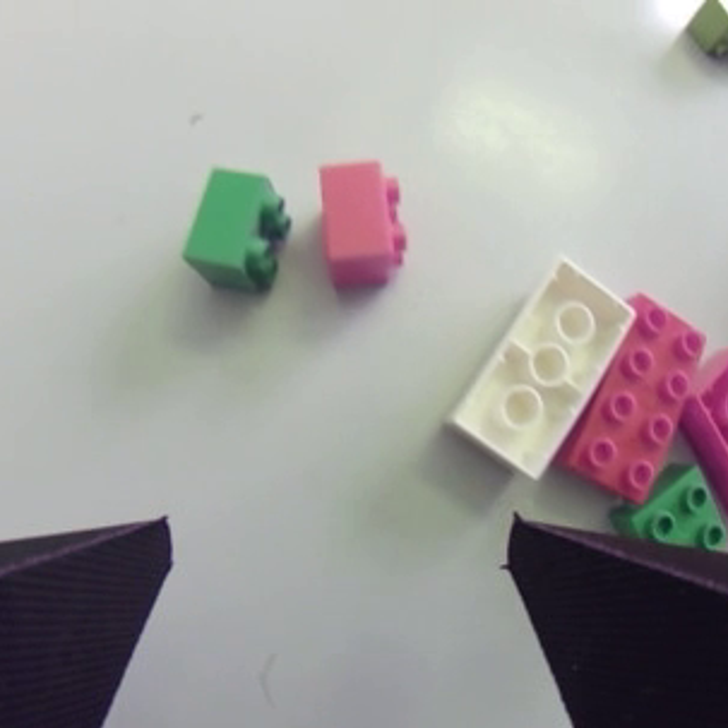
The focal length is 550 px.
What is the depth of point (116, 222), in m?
0.190
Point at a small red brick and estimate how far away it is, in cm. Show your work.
Pixel: (361, 222)
Endpoints: (323, 229), (400, 221)
Span in pixels = sqrt((400 - 323)**2 + (229 - 221)**2) = 77 px
Physical span ~ 2.2 cm
Distance from the camera = focal length * physical span / span in pixels = 550 * 2.2 / 77 = 15.7 cm
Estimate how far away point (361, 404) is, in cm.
17.9
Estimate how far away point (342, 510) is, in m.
0.176
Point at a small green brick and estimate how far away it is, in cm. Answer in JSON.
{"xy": [234, 229], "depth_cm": 15.5}
